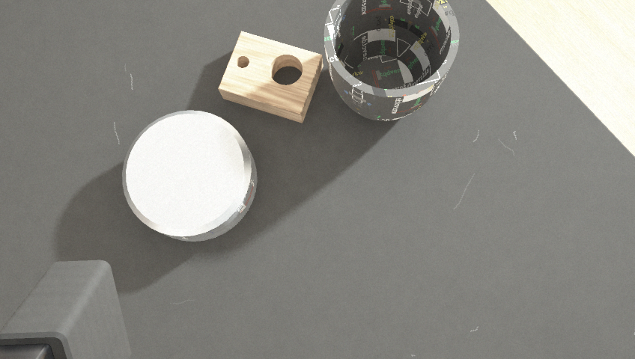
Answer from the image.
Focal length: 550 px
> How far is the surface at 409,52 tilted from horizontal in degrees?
approx. 71 deg
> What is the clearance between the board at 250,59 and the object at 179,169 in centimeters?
approx. 2.2cm
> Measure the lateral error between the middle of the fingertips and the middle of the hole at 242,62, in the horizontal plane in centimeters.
approx. 18.5cm
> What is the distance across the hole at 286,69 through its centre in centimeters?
approx. 2.3cm
